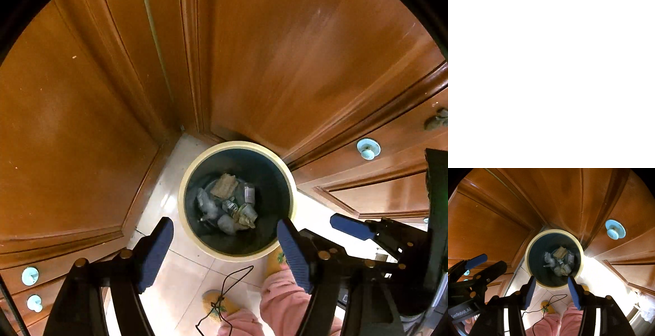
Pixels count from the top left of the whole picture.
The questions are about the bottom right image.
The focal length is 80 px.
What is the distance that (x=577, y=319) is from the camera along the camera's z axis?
0.261 m

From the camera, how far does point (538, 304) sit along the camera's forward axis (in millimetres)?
540

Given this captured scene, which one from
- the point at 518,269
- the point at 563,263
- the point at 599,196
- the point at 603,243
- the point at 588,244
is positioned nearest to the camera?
the point at 599,196

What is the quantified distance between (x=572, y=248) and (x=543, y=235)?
0.171 metres

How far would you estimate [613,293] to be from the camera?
0.399 m

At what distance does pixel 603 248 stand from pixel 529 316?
0.748 m

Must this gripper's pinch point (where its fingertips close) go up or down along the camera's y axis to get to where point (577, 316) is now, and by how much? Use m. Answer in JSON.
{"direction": "down", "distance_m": 0.238}

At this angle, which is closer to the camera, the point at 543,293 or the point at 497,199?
the point at 497,199

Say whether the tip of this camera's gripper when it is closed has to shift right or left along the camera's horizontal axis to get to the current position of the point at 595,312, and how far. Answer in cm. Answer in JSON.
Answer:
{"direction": "right", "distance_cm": 3.6}

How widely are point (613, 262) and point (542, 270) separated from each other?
359 mm

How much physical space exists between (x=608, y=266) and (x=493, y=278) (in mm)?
455

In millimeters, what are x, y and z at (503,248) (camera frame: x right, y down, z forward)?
(-242, -42, 340)

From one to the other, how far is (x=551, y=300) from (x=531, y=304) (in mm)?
182

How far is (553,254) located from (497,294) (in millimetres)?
540

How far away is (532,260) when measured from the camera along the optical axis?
1.171ft

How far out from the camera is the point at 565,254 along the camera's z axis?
50.0 cm

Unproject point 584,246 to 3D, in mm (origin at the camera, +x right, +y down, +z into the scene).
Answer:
(140, -44, 313)

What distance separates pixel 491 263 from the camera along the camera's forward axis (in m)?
0.314

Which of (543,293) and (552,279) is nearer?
(552,279)

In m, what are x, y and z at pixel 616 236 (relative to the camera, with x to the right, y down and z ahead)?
(0.093, -0.029, 0.084)

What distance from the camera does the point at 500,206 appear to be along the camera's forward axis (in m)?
0.199

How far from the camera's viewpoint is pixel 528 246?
314 millimetres

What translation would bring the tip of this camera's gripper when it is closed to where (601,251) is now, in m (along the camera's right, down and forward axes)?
(0.153, -0.054, 0.082)

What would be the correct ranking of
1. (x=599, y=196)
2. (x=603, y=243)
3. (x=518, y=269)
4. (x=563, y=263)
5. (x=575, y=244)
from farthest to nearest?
(x=518, y=269), (x=563, y=263), (x=575, y=244), (x=603, y=243), (x=599, y=196)

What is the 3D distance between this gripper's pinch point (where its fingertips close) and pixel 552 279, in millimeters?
279

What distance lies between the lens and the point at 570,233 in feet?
0.970

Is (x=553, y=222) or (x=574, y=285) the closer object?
(x=574, y=285)
